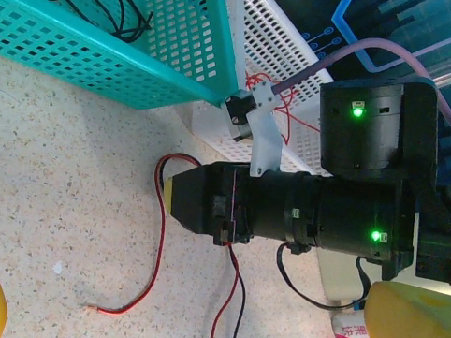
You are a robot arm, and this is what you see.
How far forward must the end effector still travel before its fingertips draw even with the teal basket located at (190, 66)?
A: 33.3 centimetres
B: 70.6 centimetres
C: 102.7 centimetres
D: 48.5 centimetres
A: 33.3 centimetres

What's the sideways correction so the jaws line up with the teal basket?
0.5 centimetres right.

